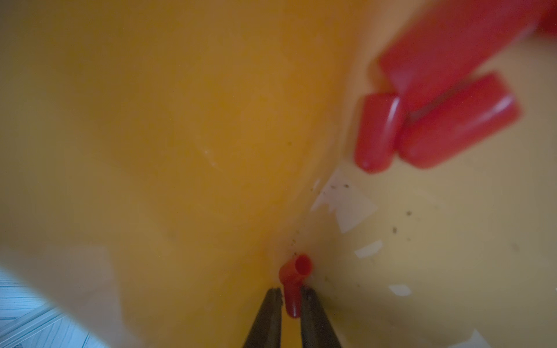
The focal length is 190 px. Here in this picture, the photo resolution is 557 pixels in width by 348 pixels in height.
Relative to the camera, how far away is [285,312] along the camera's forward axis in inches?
3.85

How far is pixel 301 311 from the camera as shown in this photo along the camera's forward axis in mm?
79

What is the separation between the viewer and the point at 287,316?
0.319 ft
